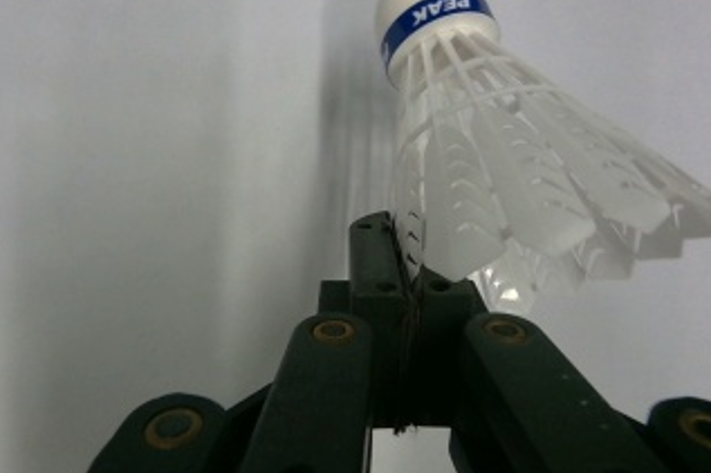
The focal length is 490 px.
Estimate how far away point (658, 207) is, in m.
0.08
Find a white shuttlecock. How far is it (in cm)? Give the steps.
Position in the image: (539, 200)
Edge pixels: (411, 272), (568, 94)
Size in pixels = √((568 - 411)² + (272 - 94)²) = 237 px
True size ≈ 4.2 cm
Distance = focal length × true size / size in pixels = 490 × 4.2 / 237 = 8.7 cm
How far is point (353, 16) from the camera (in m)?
0.14
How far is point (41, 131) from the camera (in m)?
0.14
